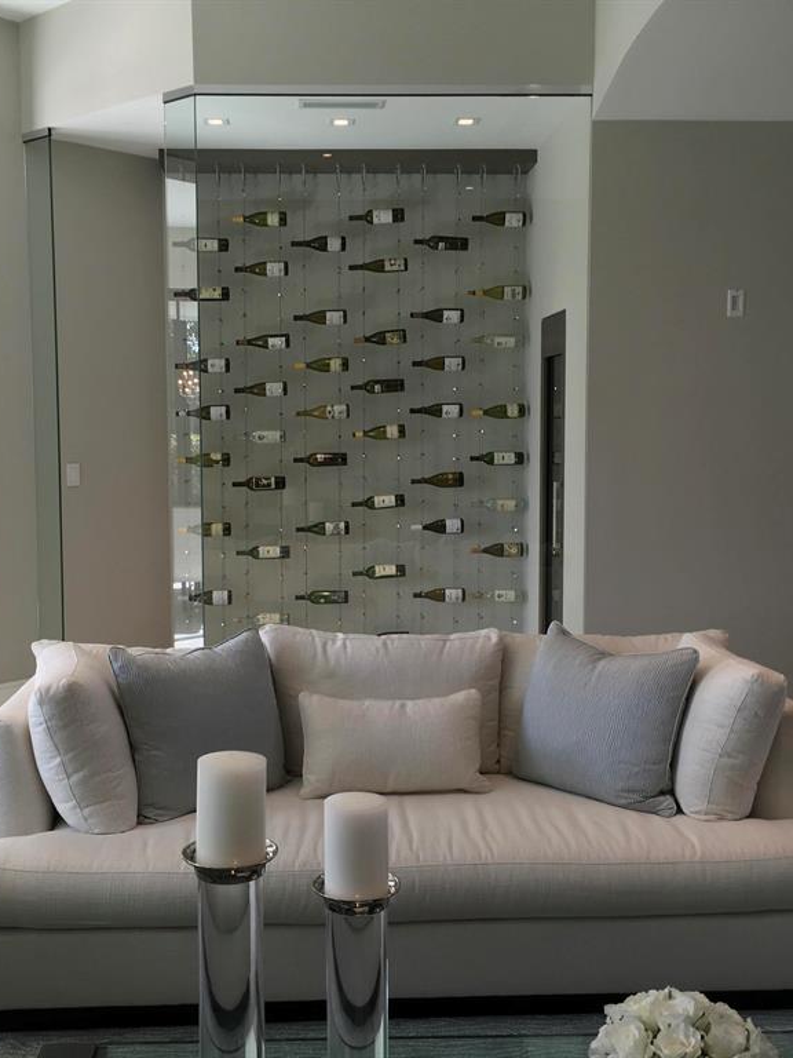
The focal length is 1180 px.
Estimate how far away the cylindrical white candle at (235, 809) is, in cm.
176.8
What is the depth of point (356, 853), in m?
1.810
